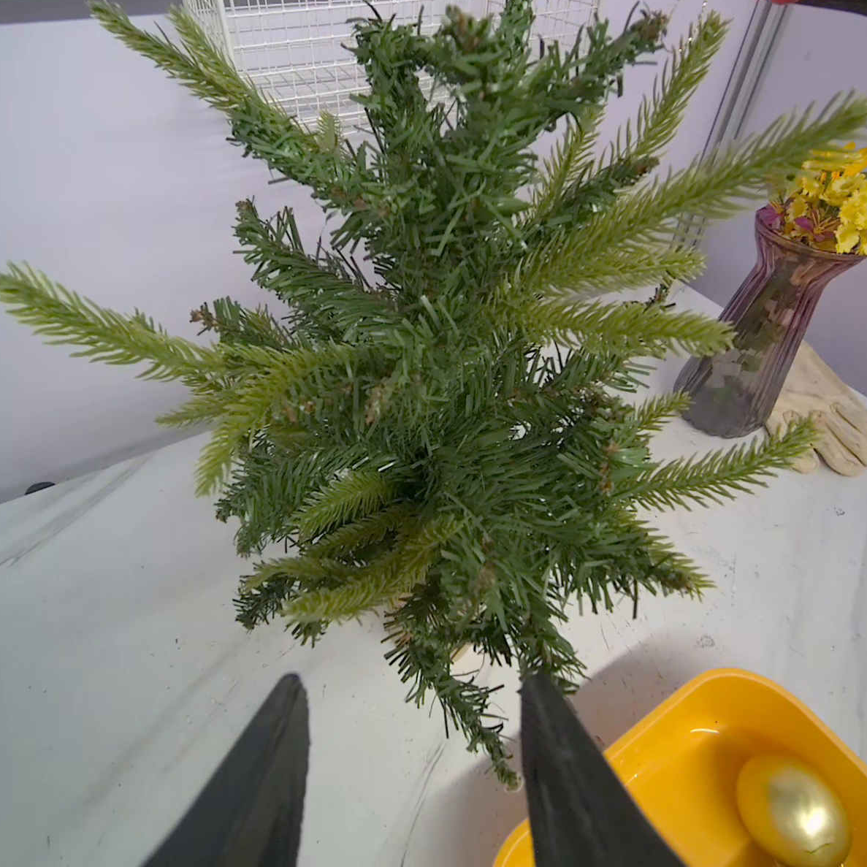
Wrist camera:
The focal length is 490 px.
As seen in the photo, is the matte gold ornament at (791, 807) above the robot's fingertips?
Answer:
no
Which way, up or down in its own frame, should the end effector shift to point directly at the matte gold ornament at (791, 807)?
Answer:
down
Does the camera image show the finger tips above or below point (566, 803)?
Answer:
above
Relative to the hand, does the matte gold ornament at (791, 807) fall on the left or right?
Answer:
right
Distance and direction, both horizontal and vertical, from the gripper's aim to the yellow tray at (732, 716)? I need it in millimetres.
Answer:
220 millimetres to the right / 244 millimetres down
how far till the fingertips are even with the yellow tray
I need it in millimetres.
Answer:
160 millimetres
